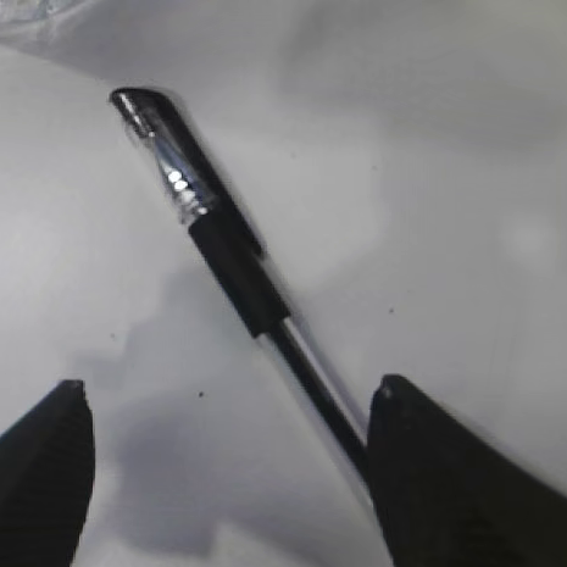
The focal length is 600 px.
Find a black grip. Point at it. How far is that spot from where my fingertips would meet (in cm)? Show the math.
Where the fingertips would meet: at (228, 394), depth ≈ 12.1 cm
Black grip: at (238, 271), depth ≈ 13.8 cm
Forward = object depth - fingertip depth = 13.8 - 12.1 = 1.7 cm
Right of the fingertips ≈ 0.2 cm
Down from the fingertips ≈ -2.5 cm
Distance = √(forward² + right² + down²) = √(1.7² + 0.2² + (-2.5)²) = 3.0 cm
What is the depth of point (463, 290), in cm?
13.8
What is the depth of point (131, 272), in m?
0.146
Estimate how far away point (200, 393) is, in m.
0.139
